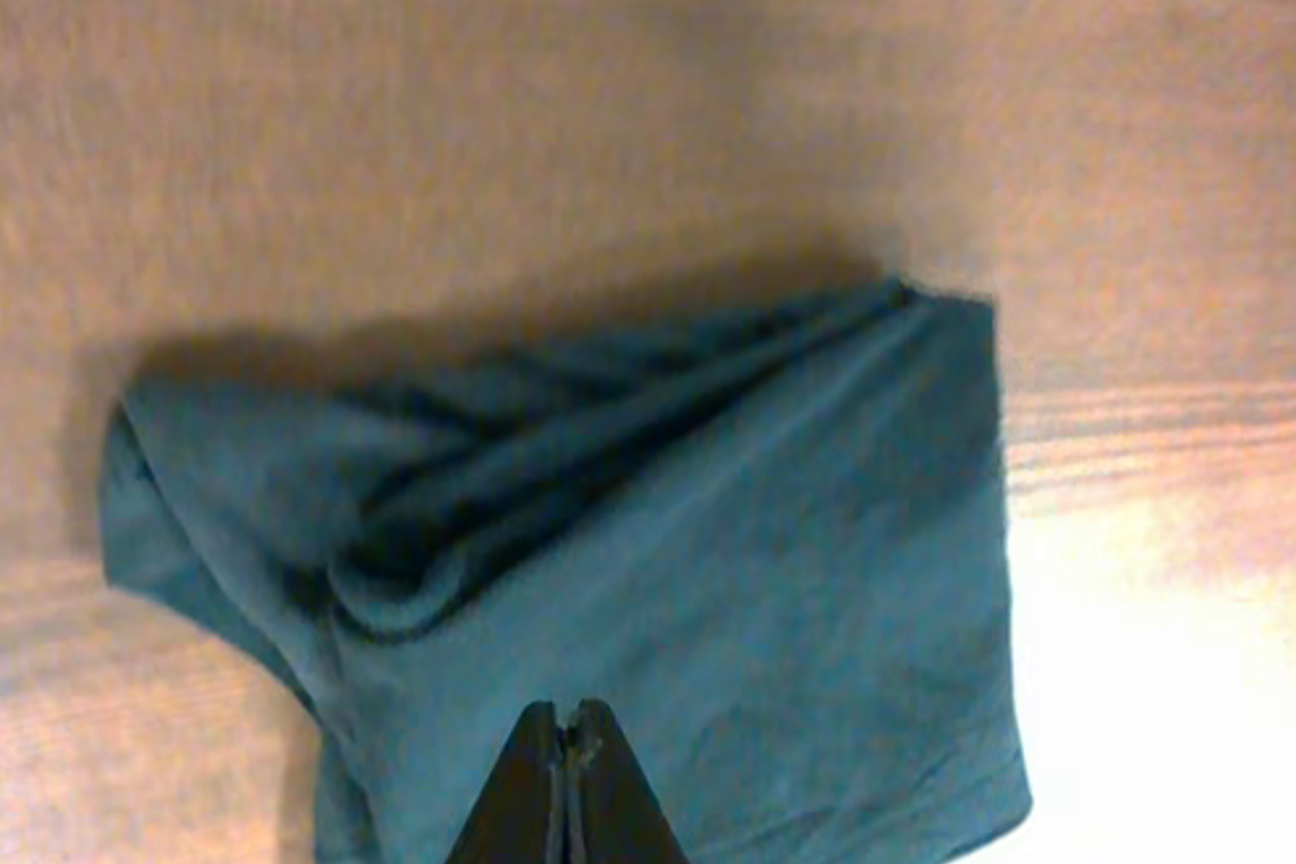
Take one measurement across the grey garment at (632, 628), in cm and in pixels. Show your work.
Real span ≈ 22.9 cm
Opposite edges: (278, 675), (1005, 579)
Span in pixels = sqrt((1005 - 278)^2 + (675 - 579)^2) = 733 px
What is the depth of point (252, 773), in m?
0.24
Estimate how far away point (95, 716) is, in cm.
22.0
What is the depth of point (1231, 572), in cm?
38.5
